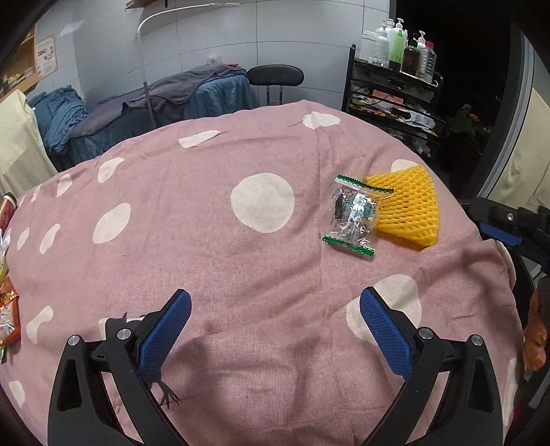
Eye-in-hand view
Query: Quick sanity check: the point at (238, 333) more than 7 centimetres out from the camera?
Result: Yes.
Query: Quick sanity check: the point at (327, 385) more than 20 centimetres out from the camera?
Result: No.
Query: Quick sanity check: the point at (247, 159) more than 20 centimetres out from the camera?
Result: Yes.
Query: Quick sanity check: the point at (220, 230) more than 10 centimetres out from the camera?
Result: Yes.
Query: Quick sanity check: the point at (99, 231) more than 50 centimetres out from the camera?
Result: No.
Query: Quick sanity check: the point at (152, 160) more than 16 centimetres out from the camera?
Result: Yes.
